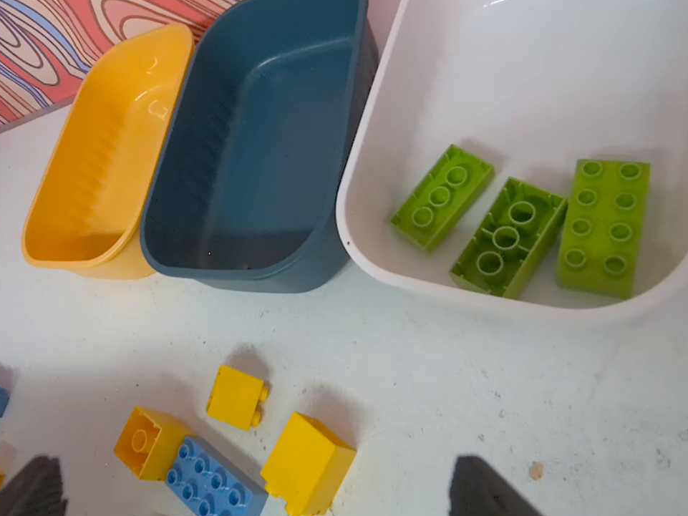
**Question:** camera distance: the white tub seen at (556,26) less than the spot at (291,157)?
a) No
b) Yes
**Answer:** b

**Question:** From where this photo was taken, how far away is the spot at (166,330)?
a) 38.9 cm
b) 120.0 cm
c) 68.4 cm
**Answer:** a

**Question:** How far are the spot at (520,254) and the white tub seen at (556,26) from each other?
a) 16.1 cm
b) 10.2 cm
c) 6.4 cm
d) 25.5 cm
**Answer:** a

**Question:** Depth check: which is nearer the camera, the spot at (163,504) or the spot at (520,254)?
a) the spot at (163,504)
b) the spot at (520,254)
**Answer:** b

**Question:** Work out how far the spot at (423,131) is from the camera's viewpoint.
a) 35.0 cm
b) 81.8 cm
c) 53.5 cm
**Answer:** a

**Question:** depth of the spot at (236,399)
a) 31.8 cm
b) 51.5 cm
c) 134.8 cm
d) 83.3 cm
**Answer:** a

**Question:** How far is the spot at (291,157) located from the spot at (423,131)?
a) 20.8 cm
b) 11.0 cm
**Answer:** b

